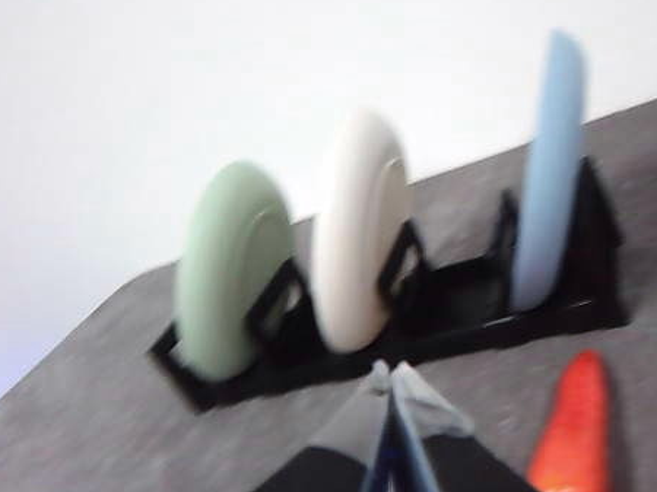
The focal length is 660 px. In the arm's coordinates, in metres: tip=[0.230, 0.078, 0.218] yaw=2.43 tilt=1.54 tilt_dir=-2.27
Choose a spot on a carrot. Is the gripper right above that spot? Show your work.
Carrot: at (567, 470)
Where the gripper would land: below the image
Error right in the image ~ 0.023 m
Error up in the image ~ 0.142 m
Image right, in the arm's axes = (cos(yaw), sin(yaw)) = (cos(2.43), sin(2.43)) = (-0.757, 0.653)
Image up, in the arm's axes = (-sin(yaw), cos(yaw)) = (-0.653, -0.757)
Move = error right * image right + error up * image up = 0.023 * (-0.757, 0.653) + 0.142 * (-0.653, -0.757) = (-0.110, -0.092) m
Target = tip + move = (0.230, 0.078) + (-0.110, -0.092) = (0.120, -0.014) m
Length of the move = sqrt((-0.110)**2 + (-0.092)**2) = 0.143 m
Lined up (within 0.02 m)? 0.143 >= 0.02, so no
